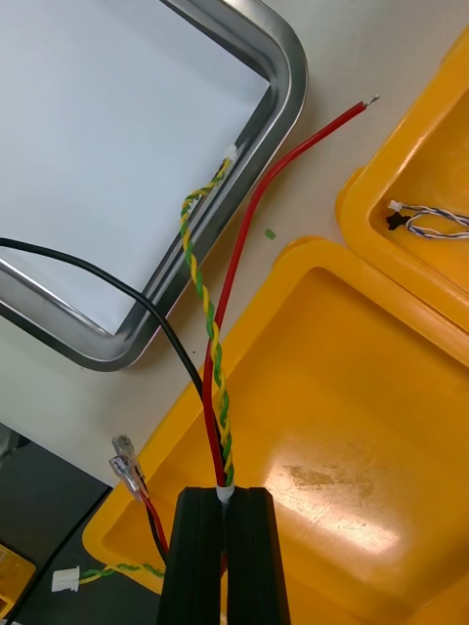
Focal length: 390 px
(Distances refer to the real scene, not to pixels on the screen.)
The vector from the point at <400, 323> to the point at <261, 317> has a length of 0.122 meters.
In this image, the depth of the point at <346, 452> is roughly 0.323 meters.
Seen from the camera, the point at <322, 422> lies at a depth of 0.316 meters.
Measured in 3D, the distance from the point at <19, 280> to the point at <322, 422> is 0.268 meters.
